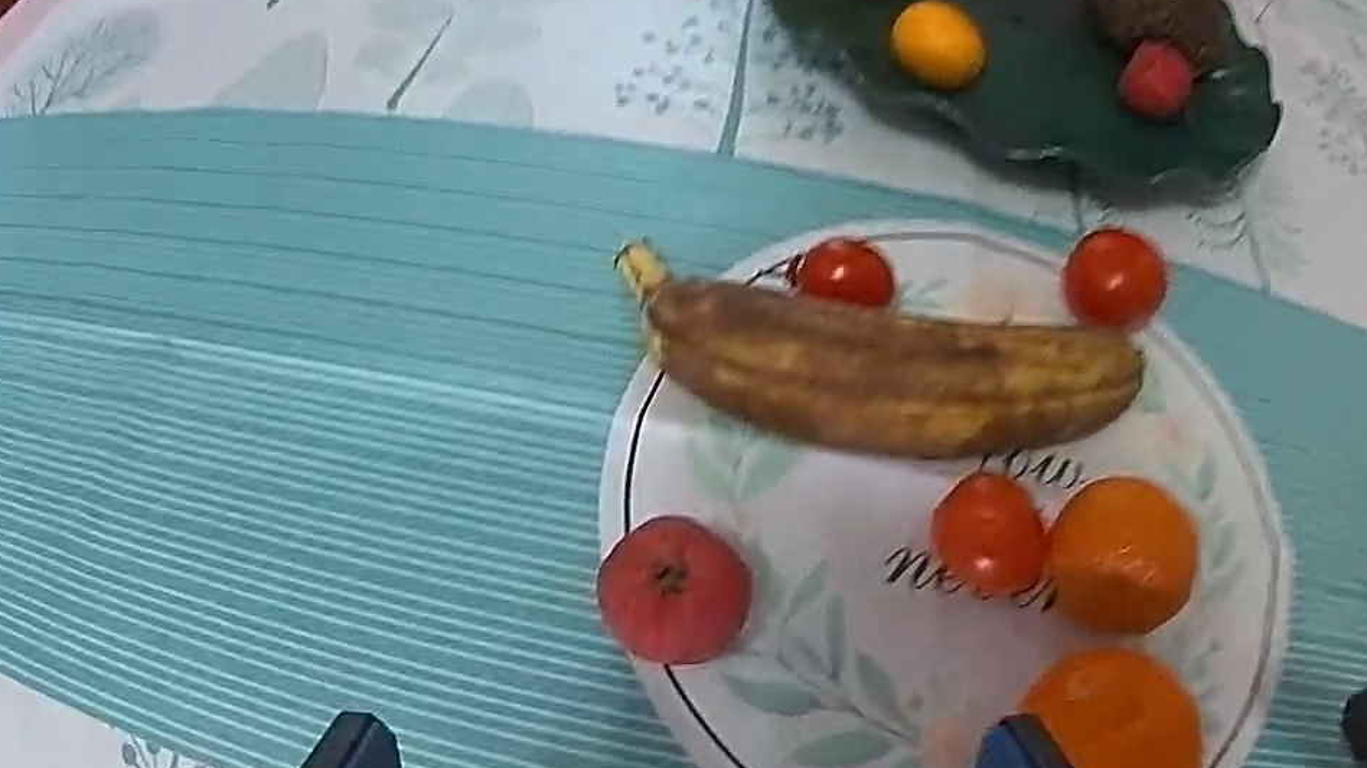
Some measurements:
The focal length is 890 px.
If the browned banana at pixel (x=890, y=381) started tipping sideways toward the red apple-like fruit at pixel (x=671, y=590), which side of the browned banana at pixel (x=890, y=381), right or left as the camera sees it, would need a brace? Left
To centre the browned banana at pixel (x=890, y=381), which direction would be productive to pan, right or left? Right
